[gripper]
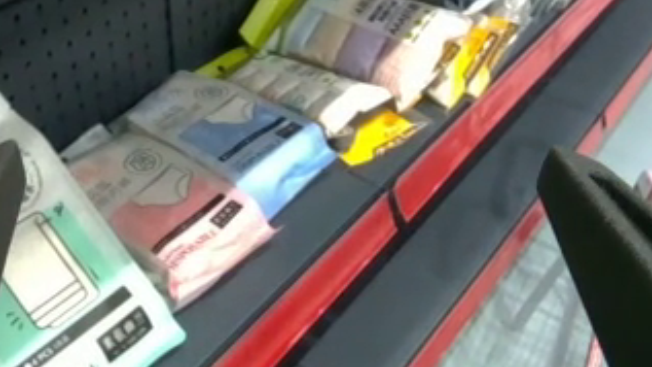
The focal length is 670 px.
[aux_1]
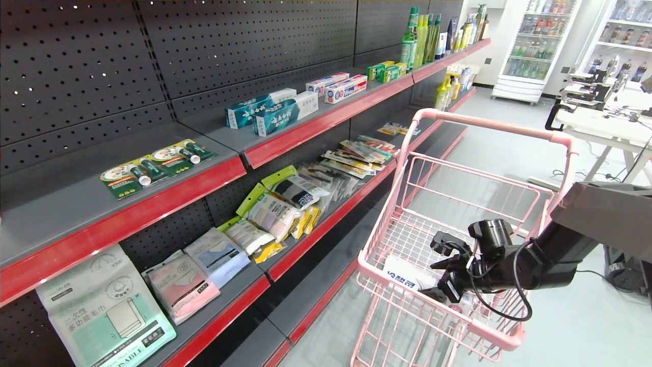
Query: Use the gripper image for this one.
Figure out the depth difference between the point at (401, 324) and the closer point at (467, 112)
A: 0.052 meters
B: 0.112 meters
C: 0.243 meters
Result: C
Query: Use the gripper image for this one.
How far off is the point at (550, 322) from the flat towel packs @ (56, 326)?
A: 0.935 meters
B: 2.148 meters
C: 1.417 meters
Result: A
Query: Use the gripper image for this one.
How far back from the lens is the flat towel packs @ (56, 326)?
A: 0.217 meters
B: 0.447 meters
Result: B
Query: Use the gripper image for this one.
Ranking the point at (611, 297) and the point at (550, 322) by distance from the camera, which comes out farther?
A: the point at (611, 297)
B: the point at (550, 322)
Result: B
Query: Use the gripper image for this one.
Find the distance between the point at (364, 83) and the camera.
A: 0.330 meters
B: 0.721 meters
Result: B
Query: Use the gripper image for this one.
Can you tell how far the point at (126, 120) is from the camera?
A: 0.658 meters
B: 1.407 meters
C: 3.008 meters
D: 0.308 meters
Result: A
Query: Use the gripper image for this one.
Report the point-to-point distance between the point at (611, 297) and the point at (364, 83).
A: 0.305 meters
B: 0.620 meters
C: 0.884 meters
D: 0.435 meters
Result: B
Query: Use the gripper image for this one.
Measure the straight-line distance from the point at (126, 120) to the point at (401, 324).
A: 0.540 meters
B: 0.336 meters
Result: A
